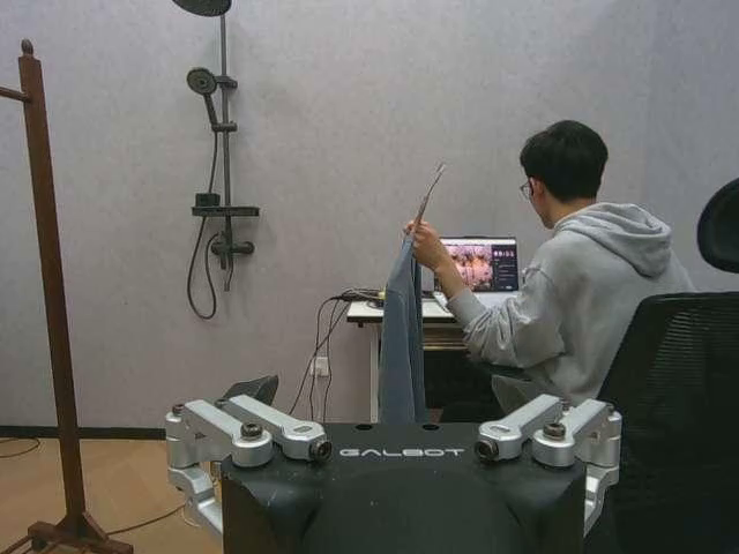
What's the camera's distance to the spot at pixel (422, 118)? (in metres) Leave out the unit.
1.94
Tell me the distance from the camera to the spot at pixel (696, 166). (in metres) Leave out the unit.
1.60
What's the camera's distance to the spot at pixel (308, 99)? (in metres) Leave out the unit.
1.95
